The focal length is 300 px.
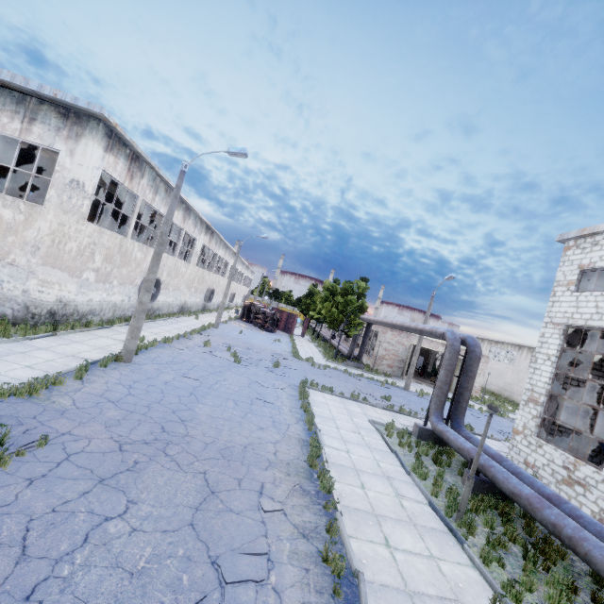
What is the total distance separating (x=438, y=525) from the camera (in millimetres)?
7723

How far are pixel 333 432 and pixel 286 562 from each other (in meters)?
6.76

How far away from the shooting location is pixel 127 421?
27.2ft

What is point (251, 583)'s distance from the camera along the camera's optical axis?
4.66 m

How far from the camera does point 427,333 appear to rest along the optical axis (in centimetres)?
1606

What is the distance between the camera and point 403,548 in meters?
6.48

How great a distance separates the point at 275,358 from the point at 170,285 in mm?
11808

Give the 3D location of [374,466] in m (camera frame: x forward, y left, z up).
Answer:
(9.95, -2.38, -5.42)

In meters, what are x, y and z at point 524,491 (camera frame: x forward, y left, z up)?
(8.35, -6.15, -5.23)

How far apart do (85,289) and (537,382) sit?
22655 millimetres

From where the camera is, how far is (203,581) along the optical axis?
178 inches

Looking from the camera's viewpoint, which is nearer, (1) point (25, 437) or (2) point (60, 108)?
(1) point (25, 437)

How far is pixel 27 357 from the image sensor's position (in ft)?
34.5

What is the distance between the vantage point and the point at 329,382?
20516mm

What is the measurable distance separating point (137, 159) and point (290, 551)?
19.2m

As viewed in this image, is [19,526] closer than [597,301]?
Yes

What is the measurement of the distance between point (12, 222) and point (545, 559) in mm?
21731

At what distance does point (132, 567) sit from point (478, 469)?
33.8ft

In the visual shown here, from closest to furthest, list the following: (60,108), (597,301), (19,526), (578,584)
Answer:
(19,526) < (578,584) < (597,301) < (60,108)

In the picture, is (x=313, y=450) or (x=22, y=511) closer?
(x=22, y=511)

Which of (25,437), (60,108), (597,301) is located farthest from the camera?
(60,108)

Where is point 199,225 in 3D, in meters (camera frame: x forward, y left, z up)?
(29.83, 10.11, 7.60)

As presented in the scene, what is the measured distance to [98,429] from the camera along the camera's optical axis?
7.52m
